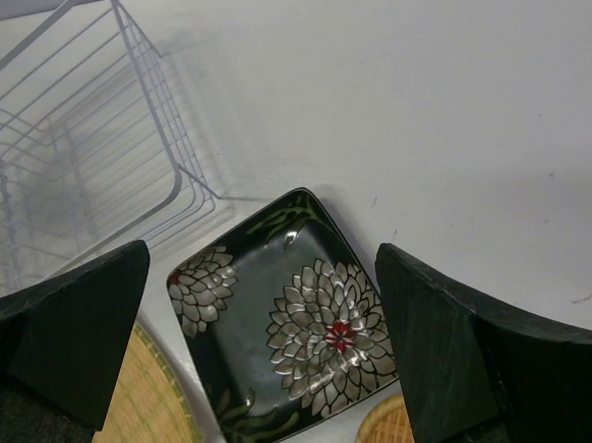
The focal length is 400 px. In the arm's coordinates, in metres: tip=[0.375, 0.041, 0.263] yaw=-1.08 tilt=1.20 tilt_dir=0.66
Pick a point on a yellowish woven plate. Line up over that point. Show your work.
Yellowish woven plate: at (150, 416)
Where the gripper would land: (376, 292)
Gap right in the picture: about -0.245 m
Gap up in the picture: about -0.124 m
Picture right, in the arm's axes = (cos(yaw), sin(yaw)) = (cos(-1.08), sin(-1.08)) = (0.471, -0.882)
Picture up, in the arm's axes = (-sin(yaw), cos(yaw)) = (0.882, 0.471)
Move = gap right * picture right + gap up * picture up = -0.245 * (0.471, -0.882) + (-0.124) * (0.882, 0.471) = (-0.225, 0.158) m
Target = tip + move = (0.375, 0.041) + (-0.225, 0.158) = (0.150, 0.199) m
Length of the move = sqrt((-0.225)^2 + 0.158^2) = 0.275 m
Lined up before the move (within 0.02 m)? 0.275 >= 0.02, so no
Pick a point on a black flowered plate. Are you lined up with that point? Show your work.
Black flowered plate: at (277, 304)
Where the gripper would land: (376, 292)
Gap right in the picture: about -0.096 m
Gap up in the picture: about -0.009 m
Picture right, in the arm's axes = (cos(yaw), sin(yaw)) = (cos(-1.08), sin(-1.08)) = (0.471, -0.882)
Picture up, in the arm's axes = (-sin(yaw), cos(yaw)) = (0.882, 0.471)
Move = gap right * picture right + gap up * picture up = -0.096 * (0.471, -0.882) + (-0.009) * (0.882, 0.471) = (-0.053, 0.080) m
Target = tip + move = (0.375, 0.041) + (-0.053, 0.080) = (0.322, 0.121) m
Length of the move = sqrt((-0.053)^2 + 0.080^2) = 0.096 m
Lined up (within 0.02 m)? 0.096 >= 0.02, so no
